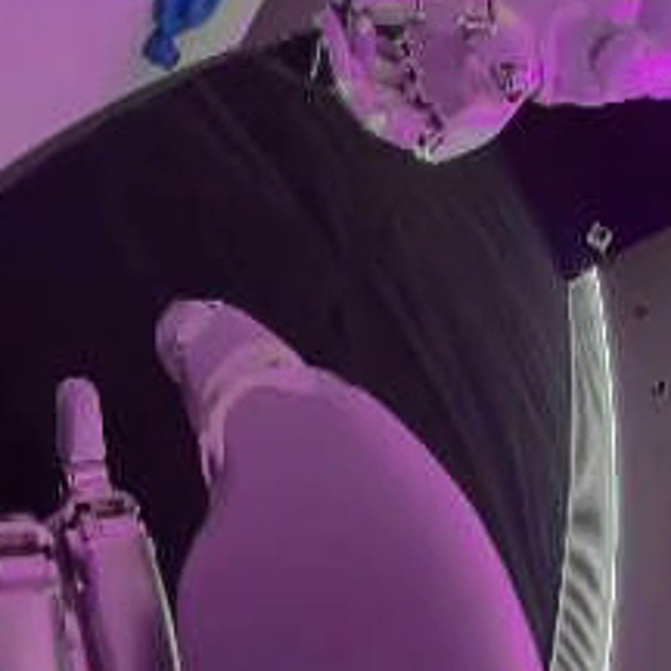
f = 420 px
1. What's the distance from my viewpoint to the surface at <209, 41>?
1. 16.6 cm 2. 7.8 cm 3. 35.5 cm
3. 35.5 cm
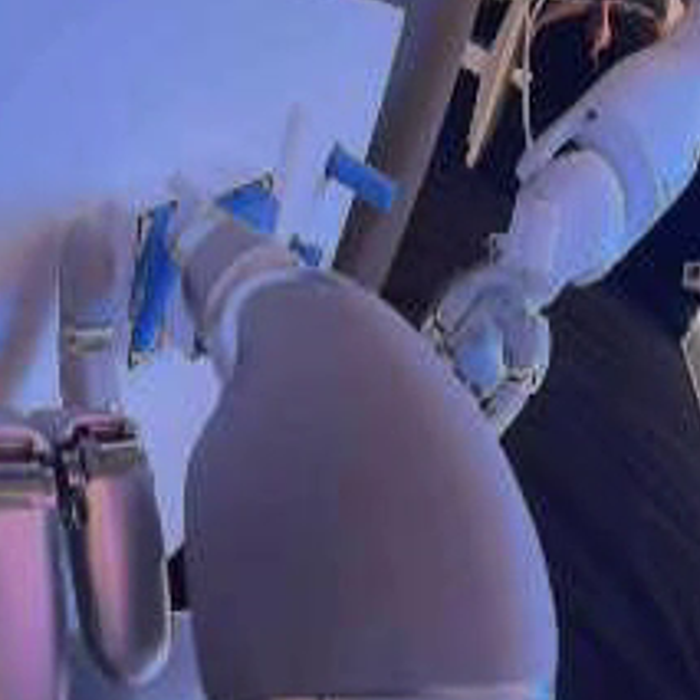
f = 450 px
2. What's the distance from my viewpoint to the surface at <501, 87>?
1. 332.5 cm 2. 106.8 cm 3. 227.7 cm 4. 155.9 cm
4. 155.9 cm
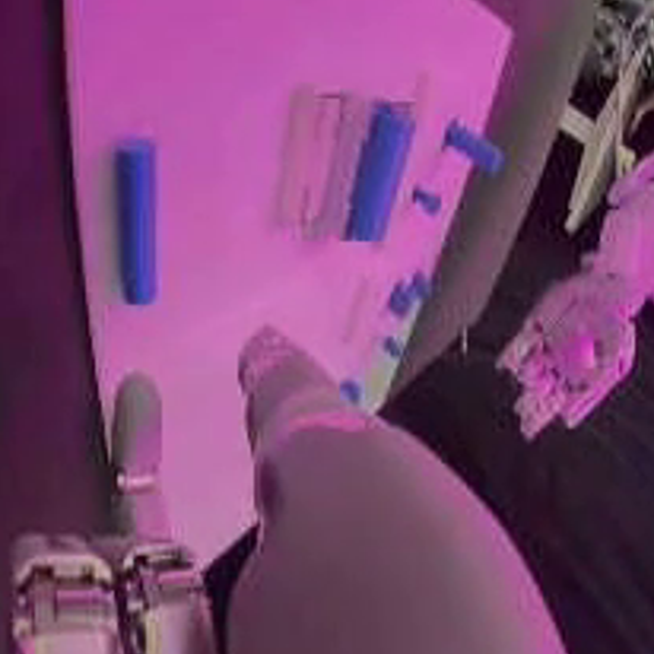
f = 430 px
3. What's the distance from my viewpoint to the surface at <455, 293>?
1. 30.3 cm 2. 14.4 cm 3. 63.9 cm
3. 63.9 cm
